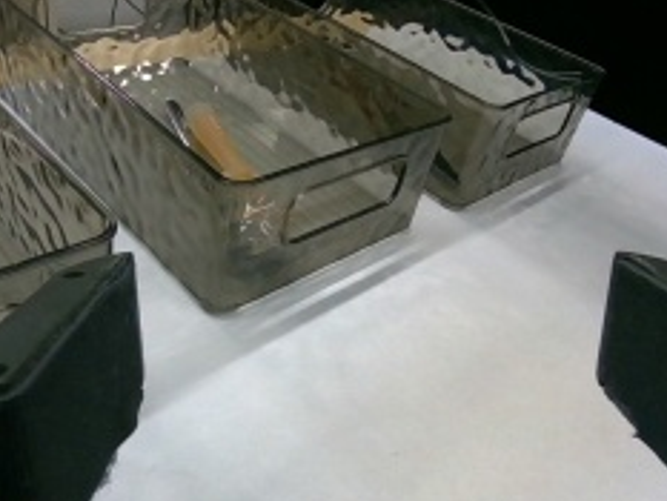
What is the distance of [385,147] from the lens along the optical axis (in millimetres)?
303

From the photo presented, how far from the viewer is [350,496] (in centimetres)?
23.4

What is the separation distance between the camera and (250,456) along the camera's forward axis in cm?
23.8

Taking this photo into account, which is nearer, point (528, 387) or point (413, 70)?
point (528, 387)

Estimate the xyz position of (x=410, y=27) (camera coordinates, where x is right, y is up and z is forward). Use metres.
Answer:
(0.070, 0.202, 0.560)

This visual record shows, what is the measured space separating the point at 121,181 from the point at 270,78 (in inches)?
6.46

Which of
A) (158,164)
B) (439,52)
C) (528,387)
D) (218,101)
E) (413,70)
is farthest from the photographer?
(439,52)

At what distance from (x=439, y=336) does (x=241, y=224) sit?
0.118 metres

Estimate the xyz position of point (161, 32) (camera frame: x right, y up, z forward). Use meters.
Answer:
(-0.134, 0.169, 0.476)

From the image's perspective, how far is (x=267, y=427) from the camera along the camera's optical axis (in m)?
0.250

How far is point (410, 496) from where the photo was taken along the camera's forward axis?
239mm

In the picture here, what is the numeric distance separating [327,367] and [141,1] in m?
0.323

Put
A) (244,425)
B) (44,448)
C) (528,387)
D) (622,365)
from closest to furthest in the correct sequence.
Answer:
(44,448)
(622,365)
(244,425)
(528,387)

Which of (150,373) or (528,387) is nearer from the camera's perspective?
(150,373)

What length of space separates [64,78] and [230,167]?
0.339 ft

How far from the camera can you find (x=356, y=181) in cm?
40.4

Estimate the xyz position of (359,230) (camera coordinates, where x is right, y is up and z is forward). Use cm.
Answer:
(1.4, 1.1, 33.7)

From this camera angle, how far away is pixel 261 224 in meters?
0.271

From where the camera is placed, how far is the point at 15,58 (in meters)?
0.363

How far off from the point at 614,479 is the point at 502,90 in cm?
34.0

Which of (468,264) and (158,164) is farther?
(468,264)

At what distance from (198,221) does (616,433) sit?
212 millimetres

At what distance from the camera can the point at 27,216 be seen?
0.271m
